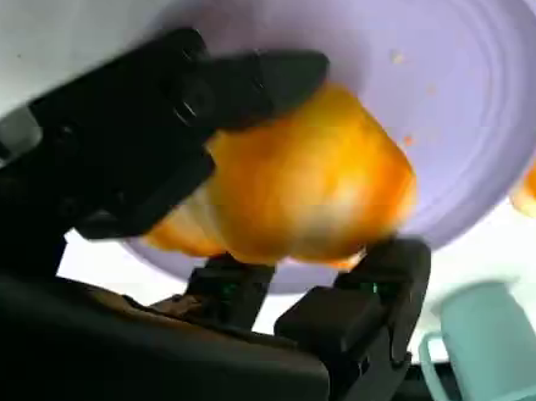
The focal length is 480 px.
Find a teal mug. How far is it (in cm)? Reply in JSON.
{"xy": [491, 360], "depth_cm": 36.3}
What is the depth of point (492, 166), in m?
0.24
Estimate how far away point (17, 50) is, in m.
0.15
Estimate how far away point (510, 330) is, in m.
0.37
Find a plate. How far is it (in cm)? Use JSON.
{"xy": [460, 61], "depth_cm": 19.6}
